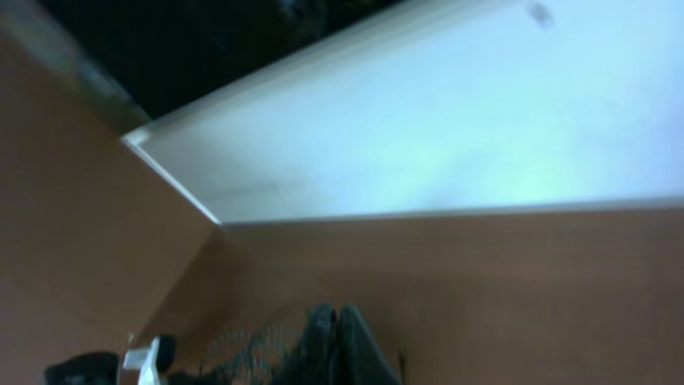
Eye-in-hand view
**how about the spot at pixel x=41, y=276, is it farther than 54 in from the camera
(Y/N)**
N

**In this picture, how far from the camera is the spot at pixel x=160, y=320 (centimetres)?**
It's about 95.8 cm away.

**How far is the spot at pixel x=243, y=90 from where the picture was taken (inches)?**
Estimated at 27.8 in.

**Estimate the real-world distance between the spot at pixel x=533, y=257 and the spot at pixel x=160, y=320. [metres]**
Estimated: 0.939 m.

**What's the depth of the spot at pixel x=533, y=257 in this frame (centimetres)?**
Estimated at 55.6 cm.

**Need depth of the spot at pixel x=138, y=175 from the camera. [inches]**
Roughly 39.4 in.

